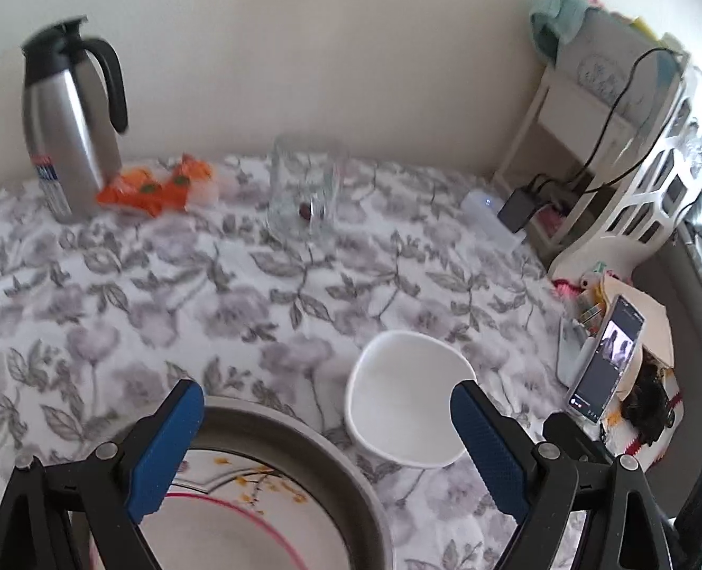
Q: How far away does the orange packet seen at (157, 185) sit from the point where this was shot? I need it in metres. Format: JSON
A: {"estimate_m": 0.343}
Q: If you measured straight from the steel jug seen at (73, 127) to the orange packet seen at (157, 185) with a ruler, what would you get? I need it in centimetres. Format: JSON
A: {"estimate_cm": 14.3}
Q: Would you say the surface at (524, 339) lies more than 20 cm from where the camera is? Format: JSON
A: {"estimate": true}
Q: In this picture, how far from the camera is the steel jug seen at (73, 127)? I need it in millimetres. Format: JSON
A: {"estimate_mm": 236}
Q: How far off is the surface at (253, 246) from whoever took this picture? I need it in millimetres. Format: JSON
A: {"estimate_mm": 352}
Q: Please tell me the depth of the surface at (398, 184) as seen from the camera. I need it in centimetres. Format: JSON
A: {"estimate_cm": 50.1}
